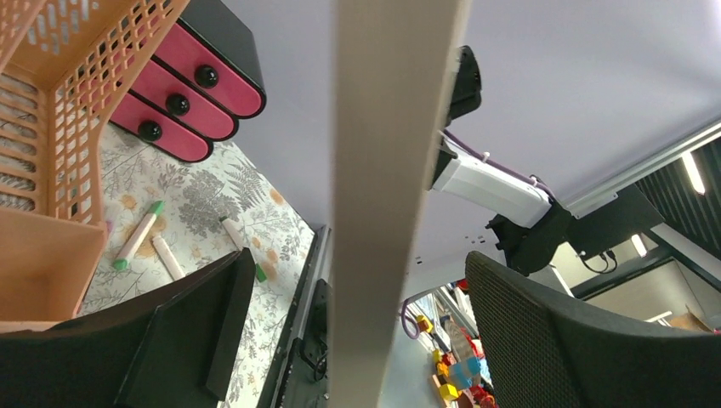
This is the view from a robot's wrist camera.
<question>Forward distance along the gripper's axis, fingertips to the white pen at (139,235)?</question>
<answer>around 16.8cm</answer>
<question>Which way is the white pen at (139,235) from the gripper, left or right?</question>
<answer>left</answer>
